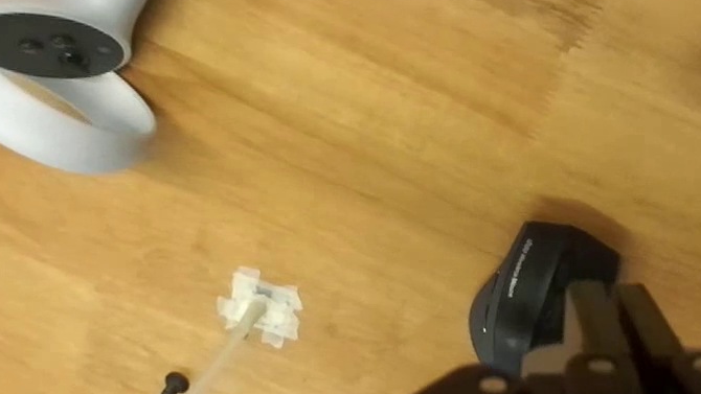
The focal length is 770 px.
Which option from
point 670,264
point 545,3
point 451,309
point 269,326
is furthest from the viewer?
point 269,326

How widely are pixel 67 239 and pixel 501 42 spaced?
27.1cm

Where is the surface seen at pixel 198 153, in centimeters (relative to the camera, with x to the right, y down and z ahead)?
(-7.9, -2.3, 42.3)

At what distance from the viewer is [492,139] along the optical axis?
379 millimetres

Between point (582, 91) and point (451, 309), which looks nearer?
point (582, 91)

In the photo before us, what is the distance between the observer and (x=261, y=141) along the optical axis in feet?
1.35

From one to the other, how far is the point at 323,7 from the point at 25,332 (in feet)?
0.92

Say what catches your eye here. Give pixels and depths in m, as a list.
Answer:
- mouse [529, 298]: 0.379 m

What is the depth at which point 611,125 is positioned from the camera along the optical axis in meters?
0.36

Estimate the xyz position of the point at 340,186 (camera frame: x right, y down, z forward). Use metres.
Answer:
(-0.004, -0.005, 0.409)

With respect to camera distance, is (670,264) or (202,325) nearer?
(670,264)

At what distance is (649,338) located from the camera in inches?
5.18

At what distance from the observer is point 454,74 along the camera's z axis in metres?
0.37

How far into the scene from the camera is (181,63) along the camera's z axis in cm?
40.8

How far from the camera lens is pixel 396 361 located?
1.441 ft

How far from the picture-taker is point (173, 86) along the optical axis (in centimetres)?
41.4

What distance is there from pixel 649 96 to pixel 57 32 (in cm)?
27.5

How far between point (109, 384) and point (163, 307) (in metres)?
0.07
